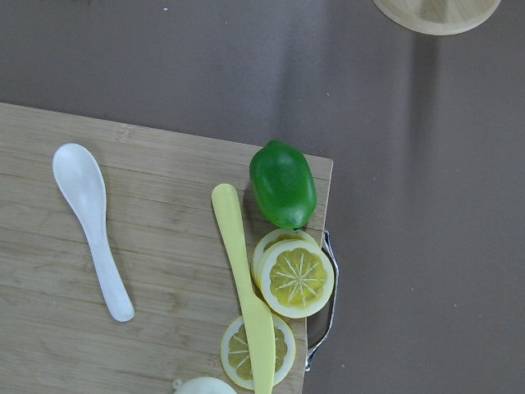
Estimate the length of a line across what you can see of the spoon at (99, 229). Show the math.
True size ~ 14.9 cm
Endpoints: (65, 145), (134, 313)
Apparent size = sqrt((134 - 65)**2 + (313 - 145)**2) = 182 px
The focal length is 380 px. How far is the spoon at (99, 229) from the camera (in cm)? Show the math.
Depth = focal length * true size / apparent size = 380 * 14.9 / 182 = 31.1 cm
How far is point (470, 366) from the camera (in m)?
0.32
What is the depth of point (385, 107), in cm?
36.2
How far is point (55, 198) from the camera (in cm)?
32.5
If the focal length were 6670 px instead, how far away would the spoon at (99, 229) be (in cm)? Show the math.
Depth = focal length * true size / apparent size = 6670 * 14.9 / 182 = 546.1 cm
